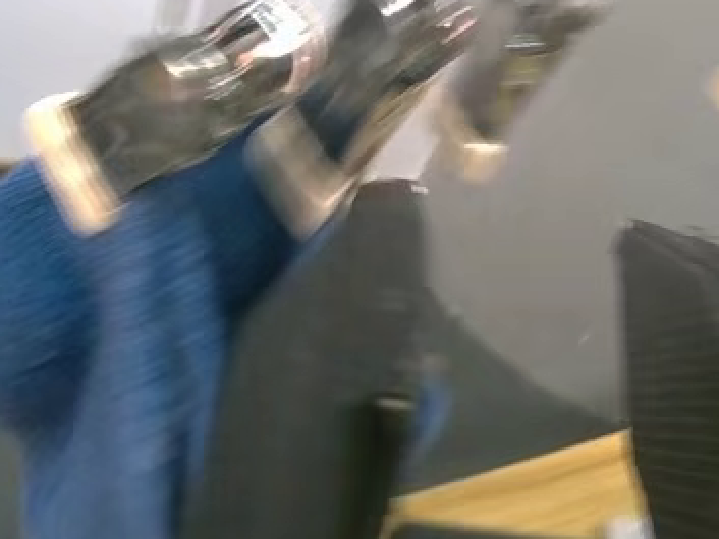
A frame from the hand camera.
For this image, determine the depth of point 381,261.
8.0 cm from the camera.
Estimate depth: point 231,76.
About 12.3 cm from the camera.
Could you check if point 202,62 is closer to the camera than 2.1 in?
No.
